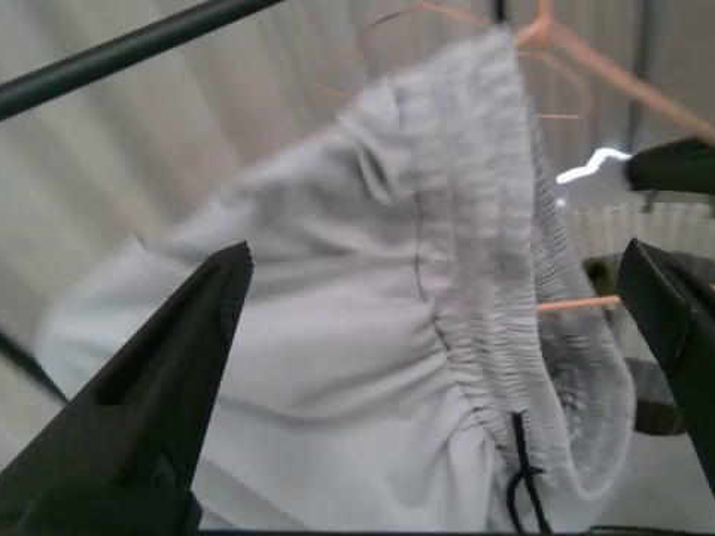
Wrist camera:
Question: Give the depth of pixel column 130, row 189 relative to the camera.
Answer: 116.6cm.

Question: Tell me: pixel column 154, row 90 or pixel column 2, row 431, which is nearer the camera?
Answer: Pixel column 154, row 90.

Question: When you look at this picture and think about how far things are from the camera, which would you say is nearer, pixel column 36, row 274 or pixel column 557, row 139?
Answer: Pixel column 36, row 274.

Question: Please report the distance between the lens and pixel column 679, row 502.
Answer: 99.8cm.

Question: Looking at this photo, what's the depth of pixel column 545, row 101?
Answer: 159.1cm.

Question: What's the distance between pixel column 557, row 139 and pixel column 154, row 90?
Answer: 135.4cm.

